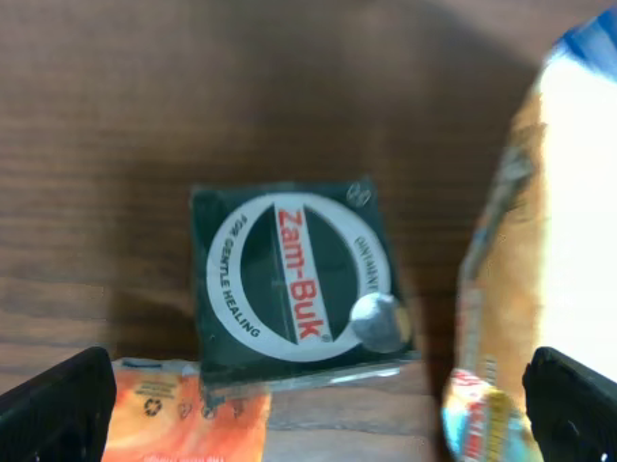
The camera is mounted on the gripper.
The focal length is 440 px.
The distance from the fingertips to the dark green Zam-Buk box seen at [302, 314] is 3 centimetres.
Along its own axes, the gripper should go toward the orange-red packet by 4 centimetres to the left and 3 centimetres down.
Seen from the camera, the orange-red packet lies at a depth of 12 centimetres.
